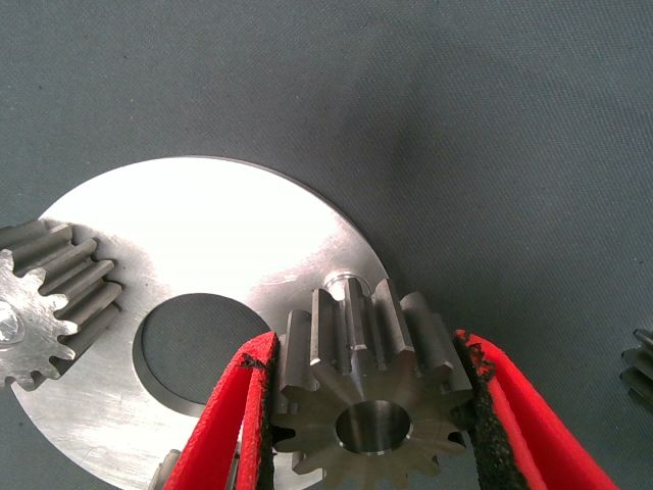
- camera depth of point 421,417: 78 mm.
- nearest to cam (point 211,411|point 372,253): Point 211,411.
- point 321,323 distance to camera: 81 mm.
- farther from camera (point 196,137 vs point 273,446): Point 196,137.
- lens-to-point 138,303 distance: 130 mm.
